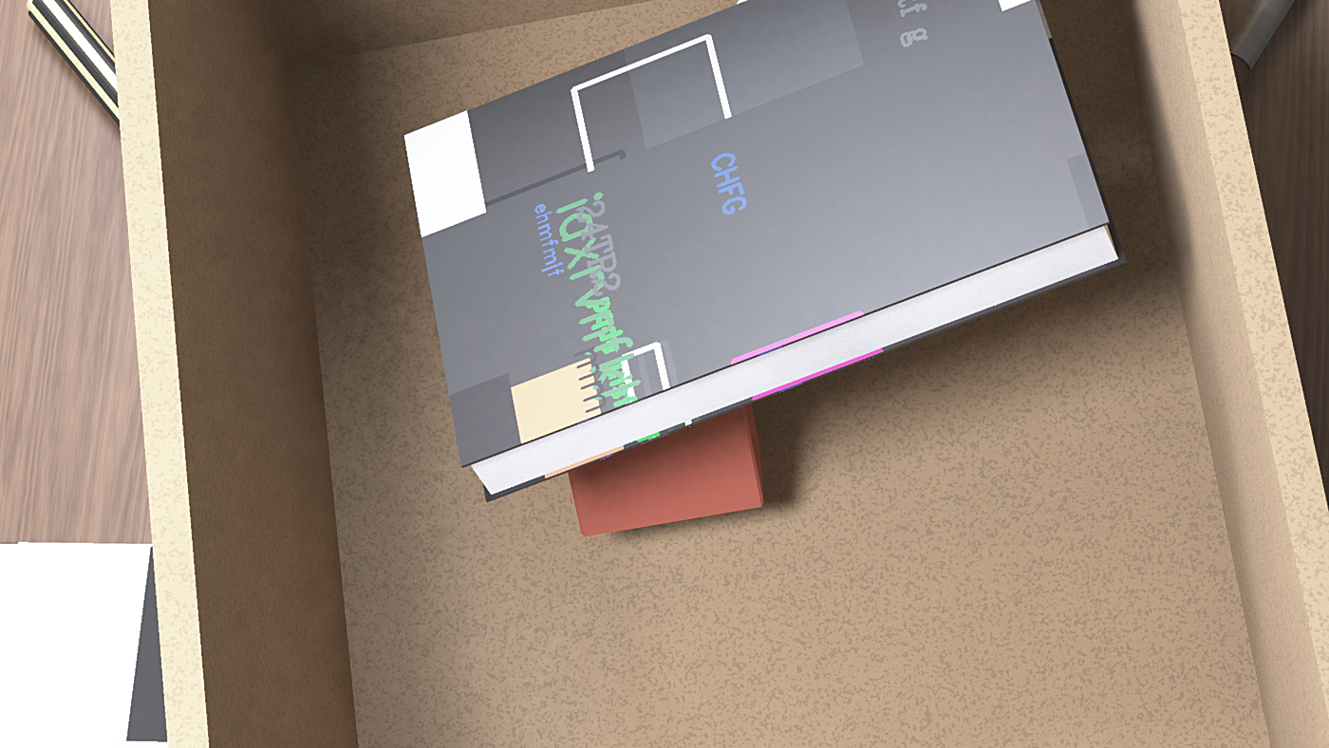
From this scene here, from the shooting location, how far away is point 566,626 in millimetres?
1212

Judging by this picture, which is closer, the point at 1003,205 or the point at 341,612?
the point at 1003,205

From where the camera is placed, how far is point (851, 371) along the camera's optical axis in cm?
123.4

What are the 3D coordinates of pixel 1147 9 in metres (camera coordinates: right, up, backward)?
(0.145, 0.109, -1.150)

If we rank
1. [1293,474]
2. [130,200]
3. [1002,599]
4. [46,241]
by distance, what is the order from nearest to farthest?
[1293,474] → [130,200] → [1002,599] → [46,241]

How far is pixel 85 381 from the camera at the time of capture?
1.273m

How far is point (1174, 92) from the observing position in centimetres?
109.6

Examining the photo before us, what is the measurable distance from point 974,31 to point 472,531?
234 mm

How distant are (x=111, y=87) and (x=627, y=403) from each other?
284mm

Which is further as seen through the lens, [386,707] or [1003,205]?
[386,707]

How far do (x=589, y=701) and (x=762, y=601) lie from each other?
0.207 ft

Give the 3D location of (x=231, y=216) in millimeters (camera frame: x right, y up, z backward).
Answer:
(-129, 47, -1142)

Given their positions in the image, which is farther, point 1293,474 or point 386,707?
point 386,707

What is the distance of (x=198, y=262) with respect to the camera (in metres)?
1.079

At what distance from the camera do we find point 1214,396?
1.147 meters

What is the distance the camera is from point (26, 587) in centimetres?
123.6

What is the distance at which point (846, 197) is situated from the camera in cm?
111.9

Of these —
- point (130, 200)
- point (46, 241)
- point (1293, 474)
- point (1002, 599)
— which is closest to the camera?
point (1293, 474)

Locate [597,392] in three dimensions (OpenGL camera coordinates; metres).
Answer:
(-0.019, -0.005, -1.110)

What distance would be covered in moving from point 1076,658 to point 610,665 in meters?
0.146

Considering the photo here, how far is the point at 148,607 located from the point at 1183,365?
0.339m

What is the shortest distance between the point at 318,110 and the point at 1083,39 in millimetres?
258

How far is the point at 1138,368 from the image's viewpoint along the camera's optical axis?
4.005 ft
